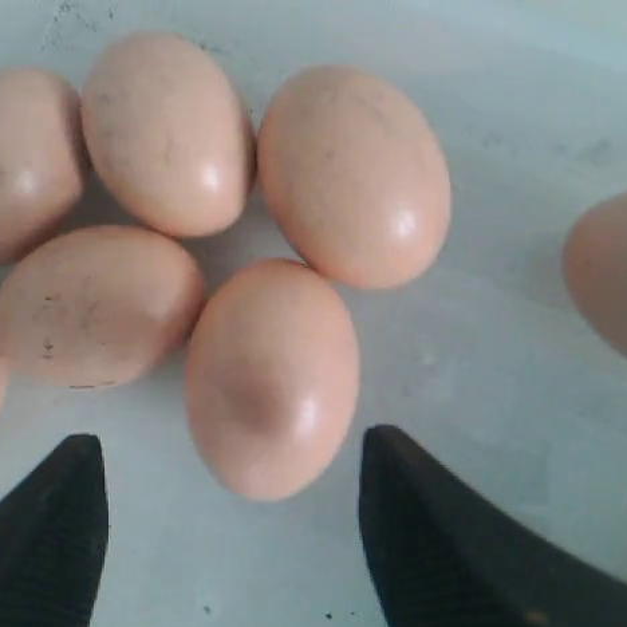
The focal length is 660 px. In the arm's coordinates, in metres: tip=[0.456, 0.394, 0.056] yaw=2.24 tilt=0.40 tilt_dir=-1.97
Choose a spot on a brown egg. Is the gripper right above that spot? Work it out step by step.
Brown egg: at (351, 161)
Spot straight below the gripper: (250, 449)
Error right in the image ~ 0.020 m
Error up in the image ~ 0.064 m
Image right, in the arm's axes = (cos(yaw), sin(yaw)) = (cos(2.24), sin(2.24)) = (-0.620, 0.784)
Image up, in the arm's axes = (-sin(yaw), cos(yaw)) = (-0.784, -0.620)
Move = error right * image right + error up * image up = 0.020 * (-0.620, 0.784) + 0.064 * (-0.784, -0.620) = (-0.063, -0.024) m
Target = tip + move = (0.456, 0.394) + (-0.063, -0.024) = (0.393, 0.370) m
Distance to move = sqrt((-0.063)**2 + (-0.024)**2) = 0.067 m
Lined up (within 0.02 m)? 0.067 >= 0.02, so no
